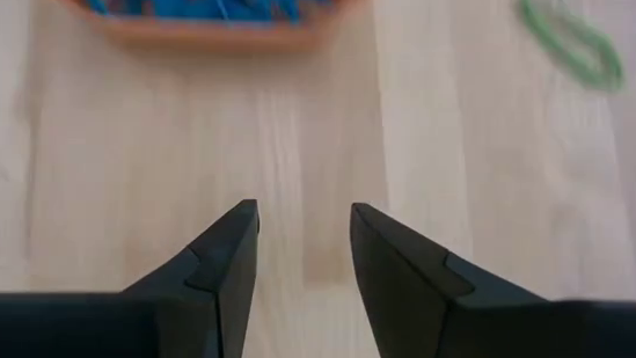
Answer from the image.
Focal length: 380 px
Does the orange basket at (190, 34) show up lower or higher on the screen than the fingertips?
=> higher
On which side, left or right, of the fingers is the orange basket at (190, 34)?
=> left
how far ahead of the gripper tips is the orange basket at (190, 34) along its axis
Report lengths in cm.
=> 9.4
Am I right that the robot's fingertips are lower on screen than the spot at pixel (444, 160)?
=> yes
